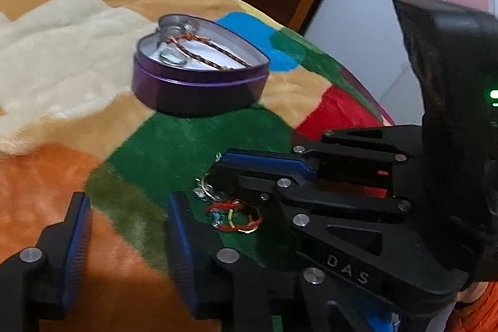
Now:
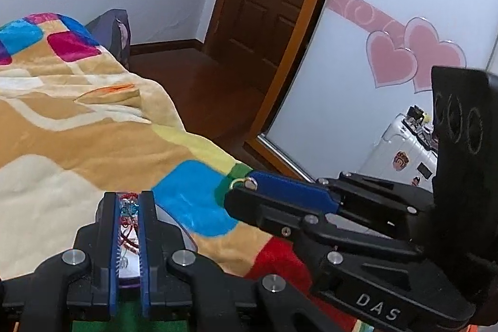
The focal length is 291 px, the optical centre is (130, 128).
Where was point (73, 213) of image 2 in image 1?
[127, 39]
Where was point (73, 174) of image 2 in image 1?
[123, 10]
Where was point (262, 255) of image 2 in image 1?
[326, 96]
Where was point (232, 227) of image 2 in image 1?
[292, 68]
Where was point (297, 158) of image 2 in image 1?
hidden
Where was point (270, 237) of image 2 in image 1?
[330, 84]
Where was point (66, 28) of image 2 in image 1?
out of view
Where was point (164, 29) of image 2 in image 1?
out of view
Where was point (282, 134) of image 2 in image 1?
hidden
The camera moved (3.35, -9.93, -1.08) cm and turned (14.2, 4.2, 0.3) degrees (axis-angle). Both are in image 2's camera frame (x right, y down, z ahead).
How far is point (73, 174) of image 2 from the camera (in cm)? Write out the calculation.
Match in image 1: (123, 10)
Lens distortion: too large to triangulate
Depth ≈ 31.2 cm
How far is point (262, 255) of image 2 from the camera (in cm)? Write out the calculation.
Match in image 1: (326, 96)
Lens distortion: too large to triangulate
Depth ≈ 24.5 cm
